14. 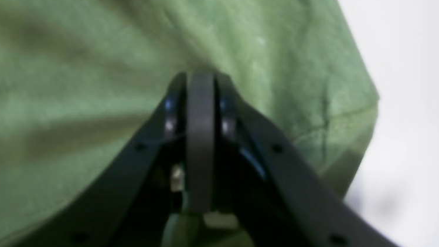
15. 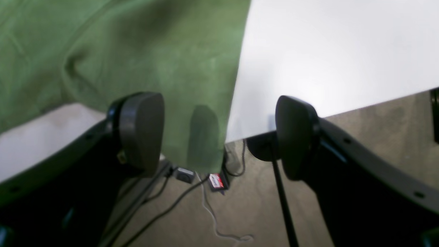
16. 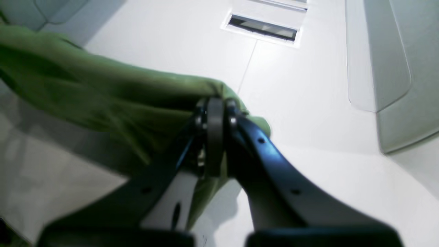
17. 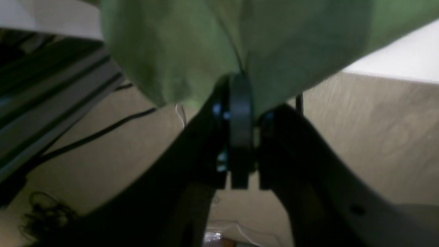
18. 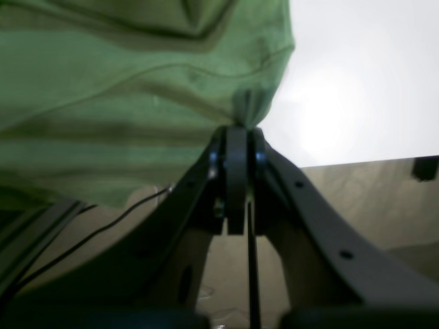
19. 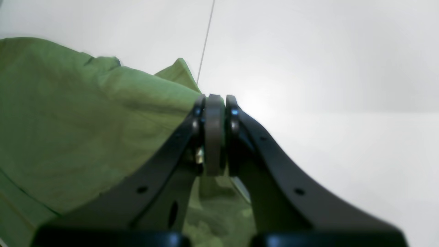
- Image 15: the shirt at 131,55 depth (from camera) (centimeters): 19.3
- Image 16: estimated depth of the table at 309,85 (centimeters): 47.5
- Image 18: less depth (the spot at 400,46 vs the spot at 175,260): spot at 175,260
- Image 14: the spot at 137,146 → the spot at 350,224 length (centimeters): 5.3
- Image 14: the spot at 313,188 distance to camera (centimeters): 7.0
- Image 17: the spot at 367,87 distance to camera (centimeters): 77.0
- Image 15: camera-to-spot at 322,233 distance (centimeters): 98.4
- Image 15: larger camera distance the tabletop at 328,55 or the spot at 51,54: spot at 51,54
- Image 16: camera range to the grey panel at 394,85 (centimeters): 41.2
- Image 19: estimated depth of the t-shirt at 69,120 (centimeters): 23.6
